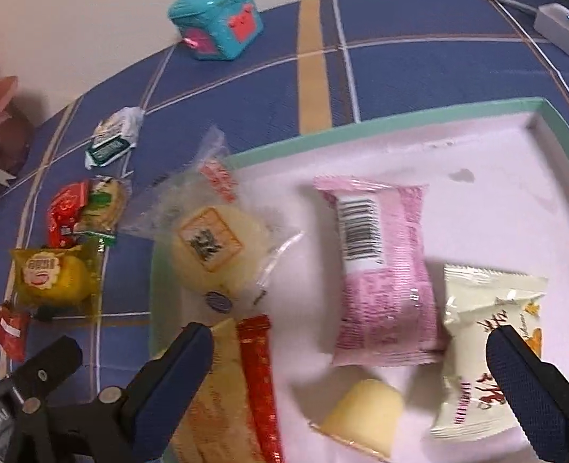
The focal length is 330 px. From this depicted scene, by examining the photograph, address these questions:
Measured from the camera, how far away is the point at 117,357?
0.226 meters

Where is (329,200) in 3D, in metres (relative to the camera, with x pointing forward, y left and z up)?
(0.183, -0.025, 0.017)

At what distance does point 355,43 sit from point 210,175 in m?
0.211

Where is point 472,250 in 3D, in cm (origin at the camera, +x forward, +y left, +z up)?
(17.1, -11.0, -1.2)

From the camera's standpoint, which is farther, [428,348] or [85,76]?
[85,76]

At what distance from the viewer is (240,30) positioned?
31.7 centimetres

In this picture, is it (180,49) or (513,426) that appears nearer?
(513,426)

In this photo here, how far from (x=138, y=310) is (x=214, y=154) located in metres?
0.139

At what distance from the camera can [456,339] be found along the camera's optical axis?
0.438ft

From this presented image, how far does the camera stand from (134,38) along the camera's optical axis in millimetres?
398

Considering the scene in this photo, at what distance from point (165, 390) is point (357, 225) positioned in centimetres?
11.9

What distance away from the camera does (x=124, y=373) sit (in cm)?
21.8

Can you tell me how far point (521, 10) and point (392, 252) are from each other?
0.363 metres

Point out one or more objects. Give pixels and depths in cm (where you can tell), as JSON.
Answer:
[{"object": "orange-and-red packet", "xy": [235, 414], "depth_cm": 15.1}, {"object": "clear-wrapped round cake", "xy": [213, 248]}, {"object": "pink packet", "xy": [379, 275], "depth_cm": 14.9}, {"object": "cream packet", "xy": [482, 332]}, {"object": "small yellow jelly cup", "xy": [363, 414], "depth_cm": 13.0}]

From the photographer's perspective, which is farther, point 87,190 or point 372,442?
point 87,190

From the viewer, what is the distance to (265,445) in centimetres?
15.7

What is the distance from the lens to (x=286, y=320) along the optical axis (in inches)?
7.56

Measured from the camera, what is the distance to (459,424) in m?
0.119
